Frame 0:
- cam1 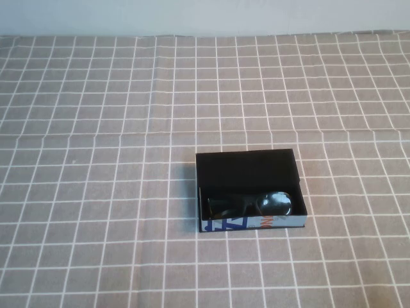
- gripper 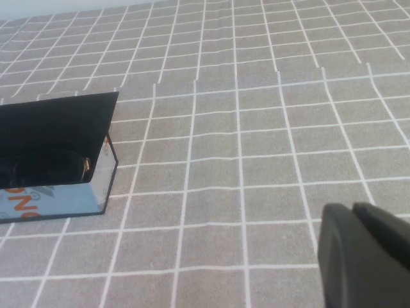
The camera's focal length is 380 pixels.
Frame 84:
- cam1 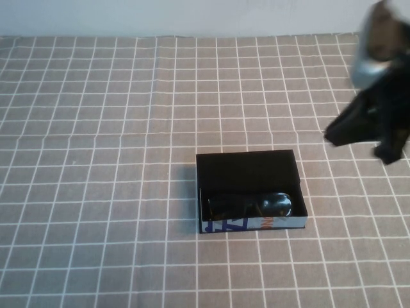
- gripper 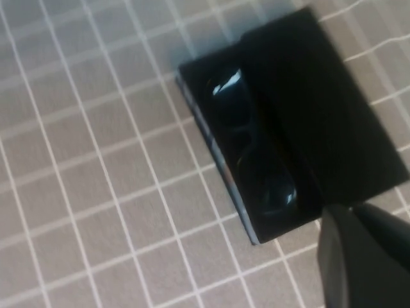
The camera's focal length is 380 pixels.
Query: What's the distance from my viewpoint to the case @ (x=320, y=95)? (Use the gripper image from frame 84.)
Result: about 317 millimeters
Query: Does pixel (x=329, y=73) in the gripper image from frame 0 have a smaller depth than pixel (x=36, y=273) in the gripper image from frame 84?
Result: no
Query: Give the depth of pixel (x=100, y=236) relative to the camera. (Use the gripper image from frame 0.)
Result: about 310 millimeters
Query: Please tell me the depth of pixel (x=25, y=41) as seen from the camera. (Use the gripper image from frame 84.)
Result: about 366 millimeters
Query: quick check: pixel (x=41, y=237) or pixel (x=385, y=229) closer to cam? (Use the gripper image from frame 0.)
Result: pixel (x=385, y=229)
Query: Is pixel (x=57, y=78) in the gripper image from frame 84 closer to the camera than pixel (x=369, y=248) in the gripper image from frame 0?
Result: no
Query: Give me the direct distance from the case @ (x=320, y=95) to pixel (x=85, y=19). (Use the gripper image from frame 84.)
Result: about 231 millimeters
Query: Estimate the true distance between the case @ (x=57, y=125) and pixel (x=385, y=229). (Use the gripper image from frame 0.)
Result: about 326 millimeters
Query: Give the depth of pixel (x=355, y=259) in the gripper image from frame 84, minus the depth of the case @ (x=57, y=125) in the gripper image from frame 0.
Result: -282 millimeters
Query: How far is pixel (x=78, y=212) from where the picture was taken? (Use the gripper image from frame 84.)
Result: about 338 millimeters
